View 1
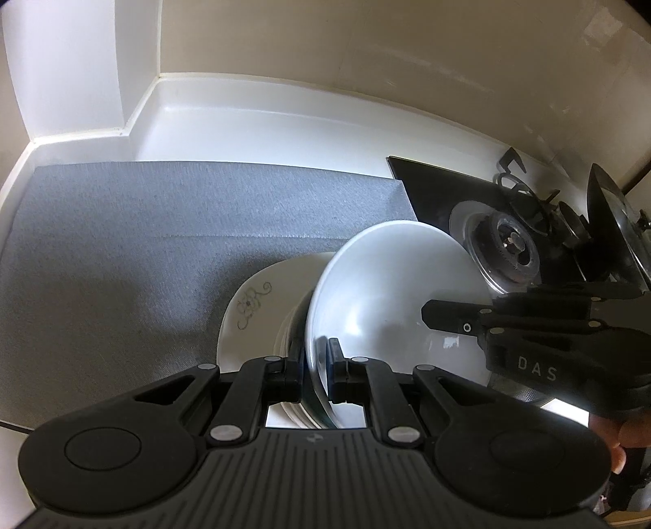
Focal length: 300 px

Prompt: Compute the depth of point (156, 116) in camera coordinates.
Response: 34.9 centimetres

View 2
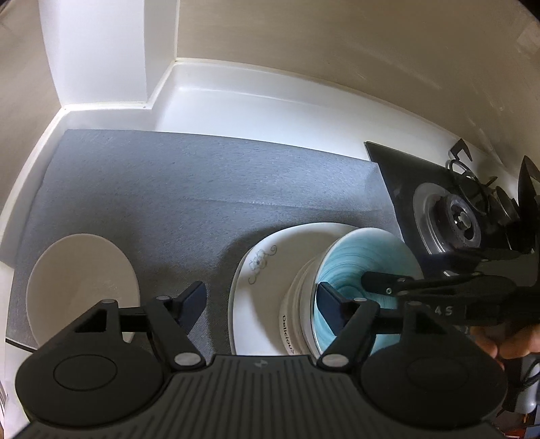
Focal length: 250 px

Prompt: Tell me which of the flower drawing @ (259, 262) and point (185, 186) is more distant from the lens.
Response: point (185, 186)

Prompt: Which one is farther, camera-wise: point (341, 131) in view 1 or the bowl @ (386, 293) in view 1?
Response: point (341, 131) in view 1

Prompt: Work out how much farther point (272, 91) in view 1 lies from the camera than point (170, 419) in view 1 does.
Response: 32.8 centimetres

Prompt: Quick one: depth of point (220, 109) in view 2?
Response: 37.7 centimetres

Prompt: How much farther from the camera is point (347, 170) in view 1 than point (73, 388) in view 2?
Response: 36.2 centimetres

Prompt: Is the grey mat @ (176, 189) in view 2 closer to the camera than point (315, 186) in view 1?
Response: yes

